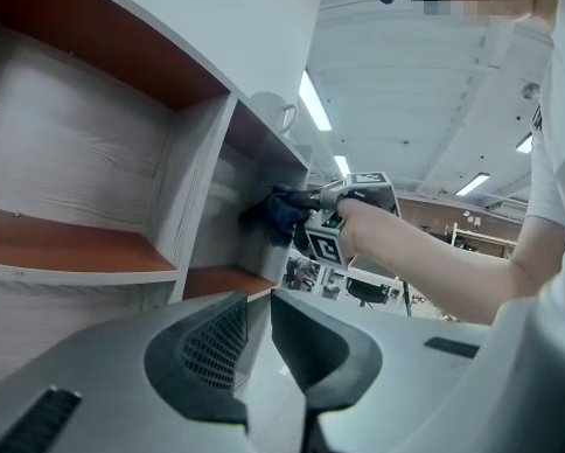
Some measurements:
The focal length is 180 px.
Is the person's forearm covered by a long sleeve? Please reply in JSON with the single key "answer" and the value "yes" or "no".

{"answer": "no"}

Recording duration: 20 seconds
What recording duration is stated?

The stated recording duration is 20 seconds.

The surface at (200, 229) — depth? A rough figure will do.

33 cm or so.

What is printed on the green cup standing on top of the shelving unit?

The cup is white, not green.

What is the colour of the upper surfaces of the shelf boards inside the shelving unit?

Reddish-brown.

